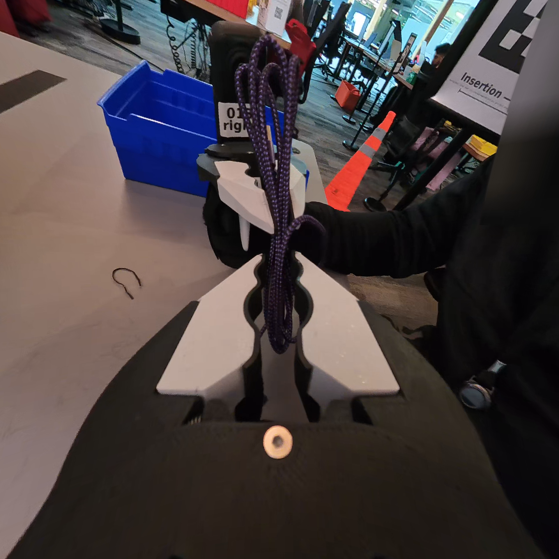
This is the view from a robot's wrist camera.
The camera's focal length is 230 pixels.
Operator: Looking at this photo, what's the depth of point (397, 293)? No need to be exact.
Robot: 158 cm
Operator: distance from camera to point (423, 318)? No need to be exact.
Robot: 152 cm
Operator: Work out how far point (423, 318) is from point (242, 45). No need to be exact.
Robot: 170 cm
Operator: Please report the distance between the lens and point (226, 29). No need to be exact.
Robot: 17 cm
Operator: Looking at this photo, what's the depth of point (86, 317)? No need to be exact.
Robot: 23 cm
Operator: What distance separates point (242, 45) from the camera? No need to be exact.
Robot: 18 cm
